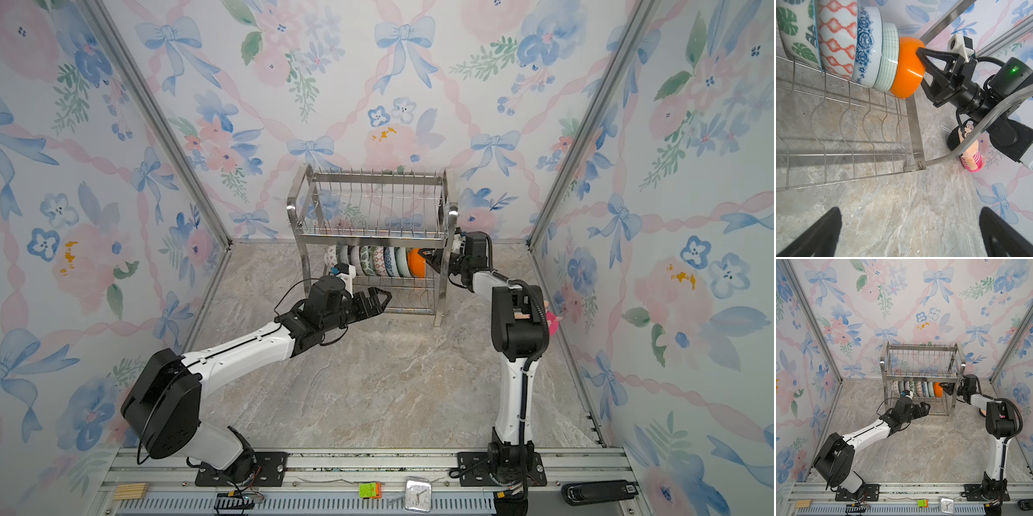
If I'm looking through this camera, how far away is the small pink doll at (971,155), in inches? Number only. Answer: 19.3
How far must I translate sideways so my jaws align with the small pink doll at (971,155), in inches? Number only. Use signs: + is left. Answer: -8.1
